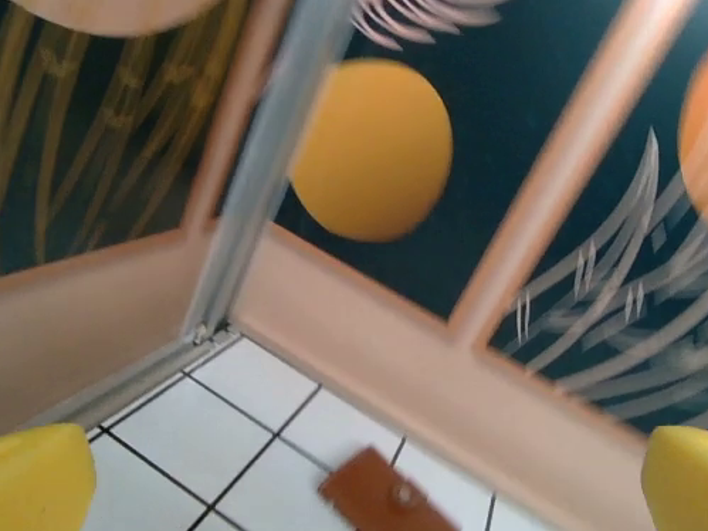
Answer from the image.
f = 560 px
Between the card holder seen at (389,514) and the spot at pixel (87,158), the one more in the foreground is the spot at pixel (87,158).
Seen from the camera, the spot at pixel (623,402) lies at a depth of 52.0 centimeters.
The z-distance from the camera to the spot at pixel (571,227) is 50.1 centimeters.
The z-distance from the camera to the spot at pixel (241,145) is 53.5 centimeters.
Judging by eye, the spot at pixel (549,203) is 50.2 centimeters from the camera.
Straight-line distance, the spot at pixel (571,227) to the card holder seen at (389,514): 29.0 centimeters.
